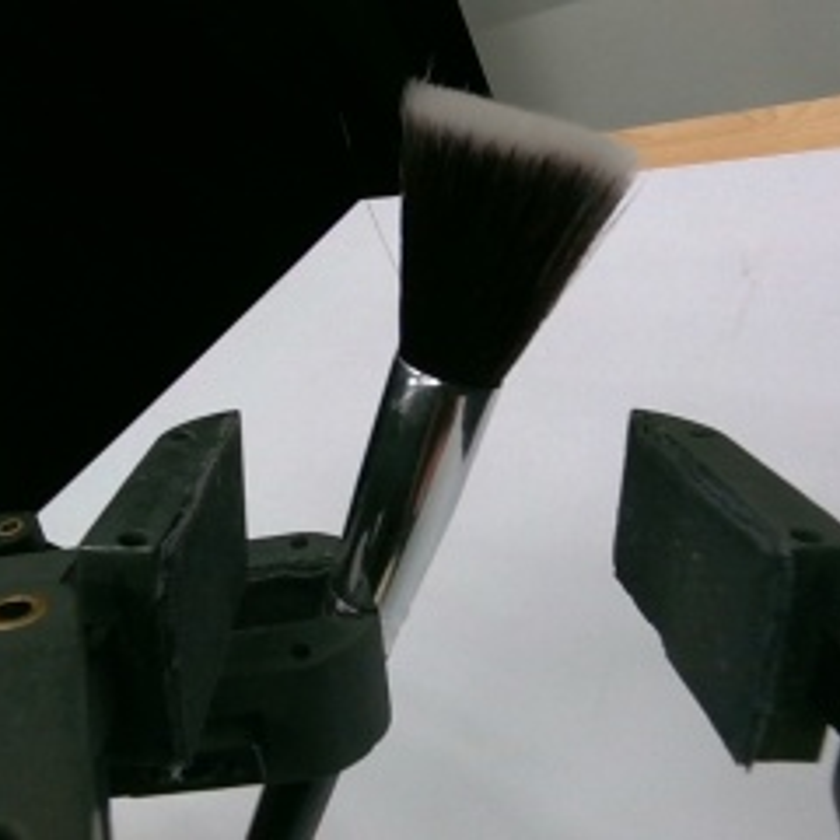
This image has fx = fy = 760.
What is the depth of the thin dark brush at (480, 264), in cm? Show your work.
Real size ~ 3.2 cm
Edge pixels: (447, 380), (525, 114)
Apparent size = sqrt((525 - 447)**2 + (380 - 114)**2) = 277 px
Distance = focal length * real size / apparent size = 760 * 3.2 / 277 = 8.8 cm
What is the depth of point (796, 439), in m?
0.26
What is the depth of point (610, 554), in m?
0.26
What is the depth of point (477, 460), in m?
0.33
